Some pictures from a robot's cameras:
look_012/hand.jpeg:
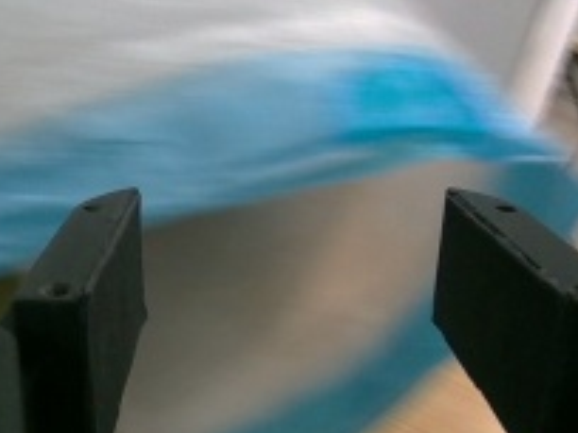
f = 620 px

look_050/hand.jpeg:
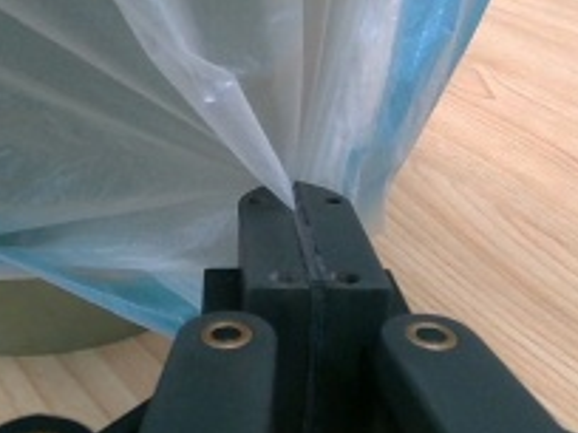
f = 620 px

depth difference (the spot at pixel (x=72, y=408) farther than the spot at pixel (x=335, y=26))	4.7 cm.
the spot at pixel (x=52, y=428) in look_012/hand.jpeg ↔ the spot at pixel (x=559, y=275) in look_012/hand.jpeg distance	6.3 cm.
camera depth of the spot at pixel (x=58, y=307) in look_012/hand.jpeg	6.5 cm.
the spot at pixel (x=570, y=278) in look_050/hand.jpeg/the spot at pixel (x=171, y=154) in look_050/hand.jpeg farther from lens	The spot at pixel (x=570, y=278) in look_050/hand.jpeg.
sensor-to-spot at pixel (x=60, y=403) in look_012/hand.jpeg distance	6.9 cm.
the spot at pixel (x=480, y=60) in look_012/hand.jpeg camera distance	172.9 cm.
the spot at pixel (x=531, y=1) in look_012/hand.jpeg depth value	162.7 cm.
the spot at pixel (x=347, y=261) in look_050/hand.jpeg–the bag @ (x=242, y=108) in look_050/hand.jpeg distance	3.3 cm.
